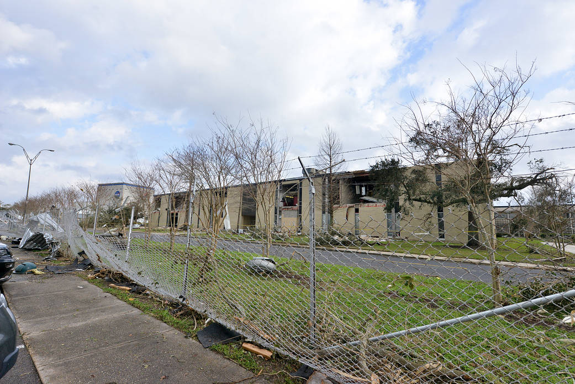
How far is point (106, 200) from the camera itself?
27.0 metres

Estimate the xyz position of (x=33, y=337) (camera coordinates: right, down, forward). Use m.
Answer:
(-2.83, 1.62, 3.13)

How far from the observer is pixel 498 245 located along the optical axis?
1664 mm

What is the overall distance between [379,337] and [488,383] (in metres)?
0.92

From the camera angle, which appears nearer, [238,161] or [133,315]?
[133,315]

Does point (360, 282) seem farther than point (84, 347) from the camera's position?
Yes

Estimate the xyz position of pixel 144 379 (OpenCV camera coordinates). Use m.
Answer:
(-1.20, 1.58, 2.36)

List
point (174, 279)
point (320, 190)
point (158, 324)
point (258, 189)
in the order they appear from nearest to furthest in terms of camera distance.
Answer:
point (158, 324)
point (174, 279)
point (258, 189)
point (320, 190)

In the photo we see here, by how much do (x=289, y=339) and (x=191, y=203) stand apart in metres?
2.40

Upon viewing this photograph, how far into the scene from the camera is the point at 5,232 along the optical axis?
1739cm

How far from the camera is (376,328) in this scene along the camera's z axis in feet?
10.5

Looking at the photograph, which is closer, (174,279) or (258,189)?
(174,279)

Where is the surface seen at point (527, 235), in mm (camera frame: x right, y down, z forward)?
(1290, 232, 1513)

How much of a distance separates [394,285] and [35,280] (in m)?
7.27

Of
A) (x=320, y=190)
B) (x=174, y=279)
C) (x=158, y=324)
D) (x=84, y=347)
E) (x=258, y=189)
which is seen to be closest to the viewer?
(x=84, y=347)

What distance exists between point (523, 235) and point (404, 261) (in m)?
0.70

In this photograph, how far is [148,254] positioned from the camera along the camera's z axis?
4949 millimetres

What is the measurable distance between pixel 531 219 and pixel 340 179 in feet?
71.0

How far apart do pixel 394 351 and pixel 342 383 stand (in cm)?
63

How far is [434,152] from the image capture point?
609cm

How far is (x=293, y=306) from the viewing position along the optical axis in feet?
11.8

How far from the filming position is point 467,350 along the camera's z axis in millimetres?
2752

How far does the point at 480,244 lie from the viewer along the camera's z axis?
1671 millimetres
